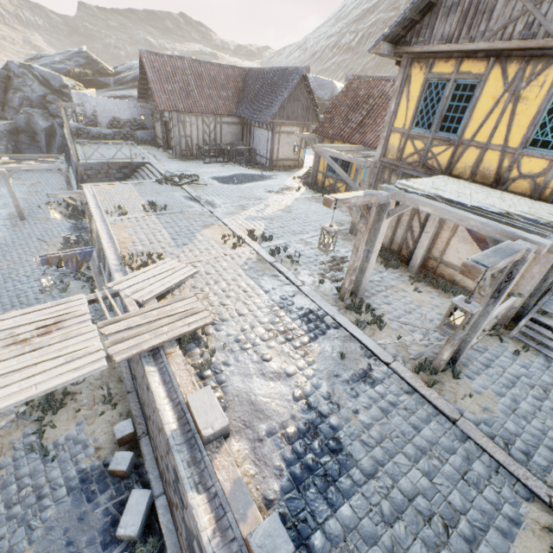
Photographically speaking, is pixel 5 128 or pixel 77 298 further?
pixel 5 128

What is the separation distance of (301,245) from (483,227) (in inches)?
235

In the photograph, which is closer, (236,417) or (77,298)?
(236,417)

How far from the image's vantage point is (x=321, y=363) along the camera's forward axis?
18.8 ft

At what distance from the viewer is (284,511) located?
364cm

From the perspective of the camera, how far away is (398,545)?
3465 mm

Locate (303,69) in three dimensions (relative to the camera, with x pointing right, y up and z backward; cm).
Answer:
(167, 1274, -1702)

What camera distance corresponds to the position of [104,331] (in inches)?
218

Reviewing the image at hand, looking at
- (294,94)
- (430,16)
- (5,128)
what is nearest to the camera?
(430,16)

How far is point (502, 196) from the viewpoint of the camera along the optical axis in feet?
20.7

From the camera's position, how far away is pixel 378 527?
3.60 m

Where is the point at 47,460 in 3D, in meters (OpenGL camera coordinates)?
(-5.49, -4.40, -6.62)

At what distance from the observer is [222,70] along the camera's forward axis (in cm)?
2081

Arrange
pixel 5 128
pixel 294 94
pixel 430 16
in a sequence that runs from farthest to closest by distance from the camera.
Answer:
pixel 5 128, pixel 294 94, pixel 430 16

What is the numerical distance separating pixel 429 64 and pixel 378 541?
10.6m

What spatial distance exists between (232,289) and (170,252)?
274 centimetres

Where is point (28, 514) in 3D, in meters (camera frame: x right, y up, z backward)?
(-5.20, -4.98, -5.79)

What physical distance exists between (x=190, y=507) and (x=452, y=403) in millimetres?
4785

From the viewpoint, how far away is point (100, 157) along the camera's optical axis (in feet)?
58.5

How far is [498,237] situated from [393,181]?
536 centimetres

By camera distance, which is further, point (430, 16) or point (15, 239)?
point (15, 239)

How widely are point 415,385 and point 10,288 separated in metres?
15.2

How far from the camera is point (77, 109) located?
23.0 m
